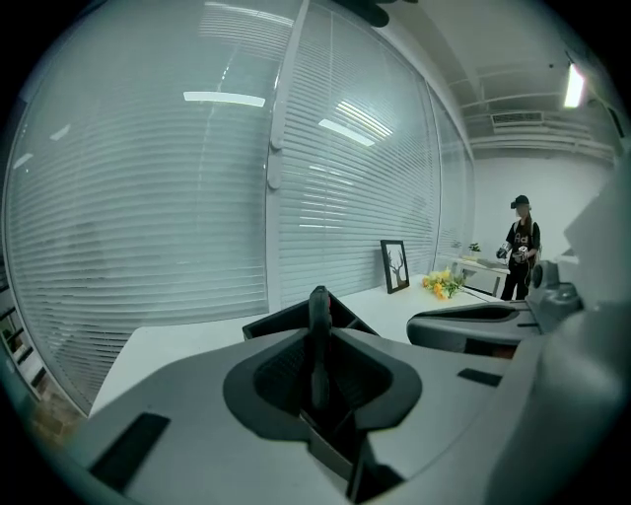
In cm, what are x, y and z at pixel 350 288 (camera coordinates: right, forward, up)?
(12.4, 52.5, -13.0)

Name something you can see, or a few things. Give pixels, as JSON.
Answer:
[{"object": "remote", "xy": [318, 321]}]

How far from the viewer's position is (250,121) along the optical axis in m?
0.27

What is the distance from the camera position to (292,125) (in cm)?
31.9

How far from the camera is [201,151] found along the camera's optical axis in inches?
9.46

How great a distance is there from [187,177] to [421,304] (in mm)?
769

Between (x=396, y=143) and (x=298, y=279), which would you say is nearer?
(x=298, y=279)

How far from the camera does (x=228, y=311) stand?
332 millimetres

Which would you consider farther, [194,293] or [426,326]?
[194,293]

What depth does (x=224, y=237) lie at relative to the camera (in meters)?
0.30

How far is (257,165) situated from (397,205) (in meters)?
0.57

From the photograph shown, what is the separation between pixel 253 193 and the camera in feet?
1.05

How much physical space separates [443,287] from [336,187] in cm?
57.2

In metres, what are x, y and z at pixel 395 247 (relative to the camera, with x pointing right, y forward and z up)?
(0.333, 0.580, 0.025)

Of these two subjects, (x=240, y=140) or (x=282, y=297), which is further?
(x=282, y=297)

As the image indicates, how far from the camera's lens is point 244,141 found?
27.9cm

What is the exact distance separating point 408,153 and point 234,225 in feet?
2.69

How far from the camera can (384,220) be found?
0.55m
